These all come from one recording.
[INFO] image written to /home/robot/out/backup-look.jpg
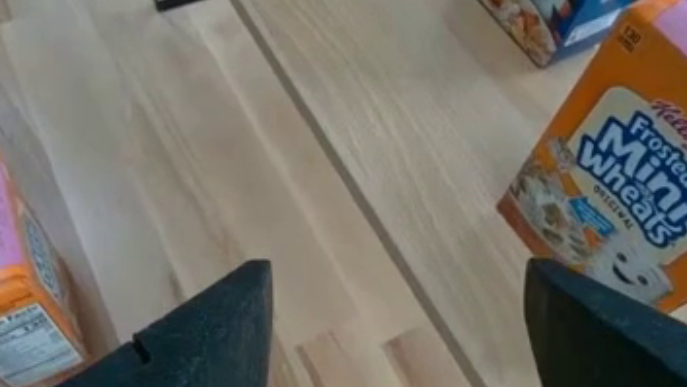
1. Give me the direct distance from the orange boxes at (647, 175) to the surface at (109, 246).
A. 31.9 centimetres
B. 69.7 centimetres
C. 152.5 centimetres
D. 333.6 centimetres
A
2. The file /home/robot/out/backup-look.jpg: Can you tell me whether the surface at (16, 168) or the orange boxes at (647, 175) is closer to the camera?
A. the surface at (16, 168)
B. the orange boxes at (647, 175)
B
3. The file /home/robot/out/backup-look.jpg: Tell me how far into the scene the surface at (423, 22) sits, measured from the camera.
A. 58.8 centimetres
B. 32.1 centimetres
B
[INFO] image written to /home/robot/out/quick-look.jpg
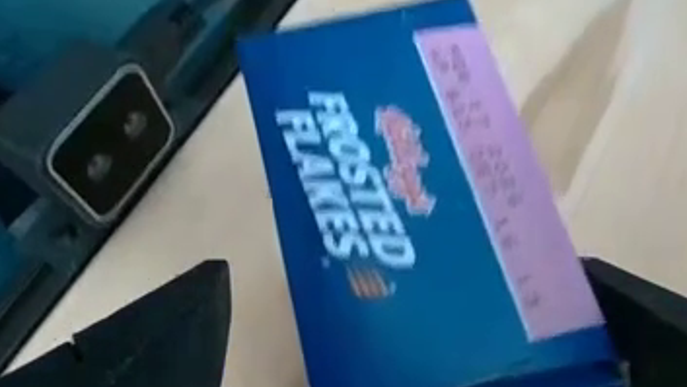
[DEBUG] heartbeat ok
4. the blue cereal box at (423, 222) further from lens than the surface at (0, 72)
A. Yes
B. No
B
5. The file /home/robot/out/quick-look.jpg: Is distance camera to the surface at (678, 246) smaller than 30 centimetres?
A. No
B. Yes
B
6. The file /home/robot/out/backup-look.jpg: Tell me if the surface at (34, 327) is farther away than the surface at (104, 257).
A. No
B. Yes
A
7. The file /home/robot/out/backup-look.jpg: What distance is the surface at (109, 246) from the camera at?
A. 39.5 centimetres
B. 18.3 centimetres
A
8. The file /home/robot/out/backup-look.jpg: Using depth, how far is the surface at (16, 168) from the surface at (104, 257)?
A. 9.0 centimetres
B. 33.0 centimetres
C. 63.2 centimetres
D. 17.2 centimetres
A
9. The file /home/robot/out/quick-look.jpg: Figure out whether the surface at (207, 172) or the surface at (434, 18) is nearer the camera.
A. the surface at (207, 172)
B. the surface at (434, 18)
B
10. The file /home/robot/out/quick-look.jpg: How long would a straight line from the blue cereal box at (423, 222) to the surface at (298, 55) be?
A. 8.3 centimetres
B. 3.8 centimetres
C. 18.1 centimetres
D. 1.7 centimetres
B
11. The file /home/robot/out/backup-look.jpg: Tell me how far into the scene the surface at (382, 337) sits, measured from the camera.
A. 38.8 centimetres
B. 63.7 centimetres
A
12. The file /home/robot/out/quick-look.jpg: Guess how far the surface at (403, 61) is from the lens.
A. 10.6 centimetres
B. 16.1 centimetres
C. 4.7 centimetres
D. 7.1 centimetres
A
